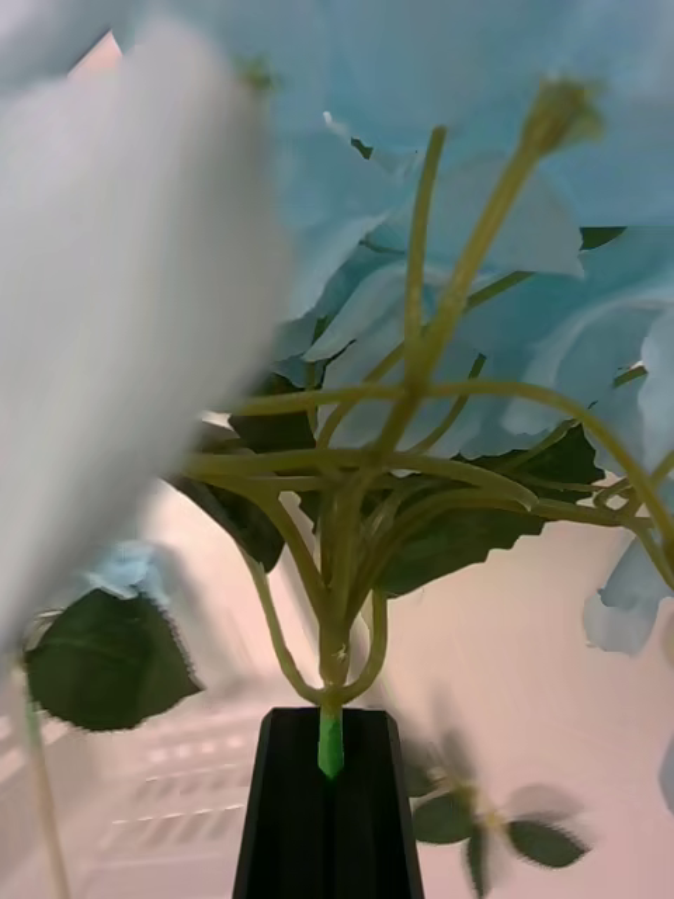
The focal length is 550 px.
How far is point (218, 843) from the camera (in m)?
0.320
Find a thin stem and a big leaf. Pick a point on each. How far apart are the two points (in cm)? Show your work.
Thin stem: at (287, 660), depth: about 37.6 cm
Big leaf: at (101, 660), depth: about 33.2 cm
Gap in the image plane: about 11.0 cm
Depth gap = 37.6 - 33.2 = 4.4 cm
Total distance = sqrt(gap in the image plane^2 + depth gap^2) = sqrt(11.0^2 + 4.4^2) = 11.8 cm
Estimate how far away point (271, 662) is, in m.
0.383
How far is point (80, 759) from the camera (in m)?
0.432
